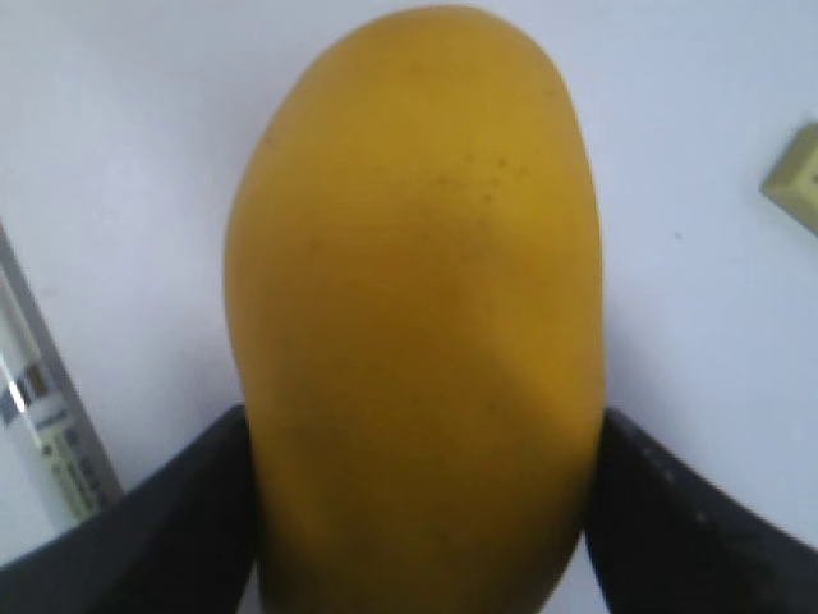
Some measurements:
Does the small yellow eraser appear on the left or right relative to the tool tip?
Right

Determine the axial distance between the fingertips and the small yellow eraser. Measure in inches.
1.8 inches

